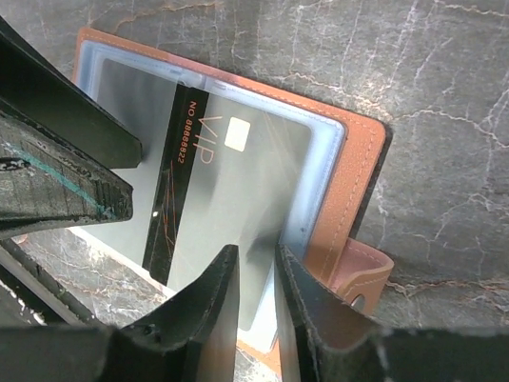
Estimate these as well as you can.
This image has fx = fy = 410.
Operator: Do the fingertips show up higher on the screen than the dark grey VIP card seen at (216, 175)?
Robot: No.
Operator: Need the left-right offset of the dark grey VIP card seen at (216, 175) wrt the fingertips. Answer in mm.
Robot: Roughly 16 millimeters to the left for the dark grey VIP card seen at (216, 175).
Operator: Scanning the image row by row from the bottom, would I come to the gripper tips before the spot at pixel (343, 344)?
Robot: No.
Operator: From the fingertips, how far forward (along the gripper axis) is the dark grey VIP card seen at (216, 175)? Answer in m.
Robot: About 0.028 meters.
